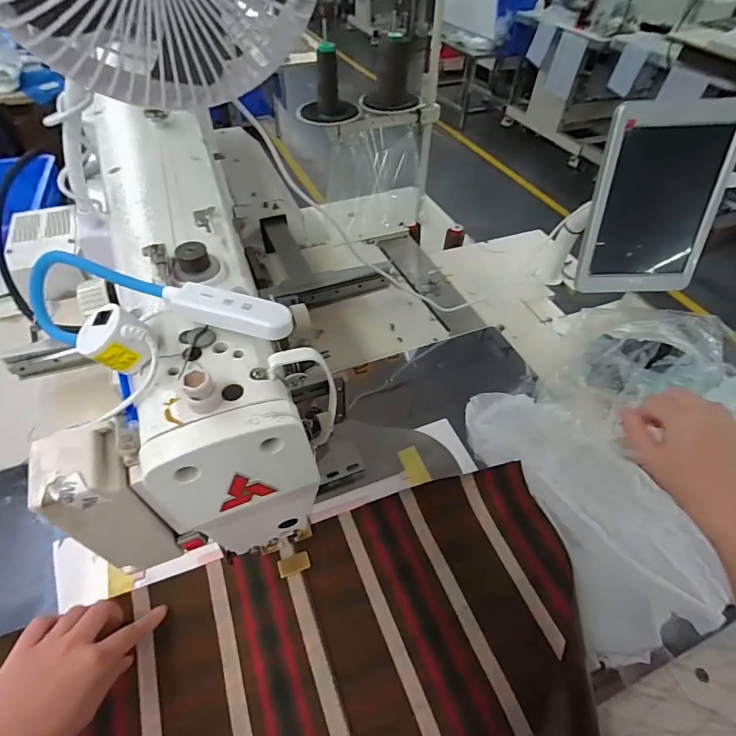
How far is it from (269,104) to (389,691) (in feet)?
9.272

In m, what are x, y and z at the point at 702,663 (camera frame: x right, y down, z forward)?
(0.330, 0.293, 0.396)

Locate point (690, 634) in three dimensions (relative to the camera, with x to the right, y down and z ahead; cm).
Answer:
(28.9, 23.9, 36.1)

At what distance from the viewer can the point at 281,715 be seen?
0.332 meters

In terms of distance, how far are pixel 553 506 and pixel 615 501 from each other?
0.228 feet

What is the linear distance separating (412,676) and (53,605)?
1.159 ft

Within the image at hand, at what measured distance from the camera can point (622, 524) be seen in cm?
43.4

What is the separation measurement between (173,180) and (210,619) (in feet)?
1.450

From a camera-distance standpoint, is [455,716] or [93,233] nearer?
[455,716]

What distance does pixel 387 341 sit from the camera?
2.135 ft

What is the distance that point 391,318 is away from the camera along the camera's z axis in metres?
0.684

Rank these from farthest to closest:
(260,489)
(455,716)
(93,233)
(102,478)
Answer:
(93,233) > (455,716) > (260,489) > (102,478)

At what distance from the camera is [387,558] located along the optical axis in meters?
0.430

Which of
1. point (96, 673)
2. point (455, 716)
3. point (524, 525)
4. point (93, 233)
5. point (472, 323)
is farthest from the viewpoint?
point (472, 323)

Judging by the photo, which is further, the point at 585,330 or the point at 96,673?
the point at 585,330

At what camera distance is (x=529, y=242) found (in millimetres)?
821

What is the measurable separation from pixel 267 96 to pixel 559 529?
2.685m

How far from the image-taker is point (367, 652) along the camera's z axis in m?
0.366

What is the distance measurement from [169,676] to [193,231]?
0.398m

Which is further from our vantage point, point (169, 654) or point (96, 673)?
point (169, 654)

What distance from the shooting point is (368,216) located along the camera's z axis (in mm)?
1030

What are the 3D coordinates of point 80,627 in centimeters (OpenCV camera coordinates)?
(-23.6, 21.4, 32.2)

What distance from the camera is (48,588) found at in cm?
39.4
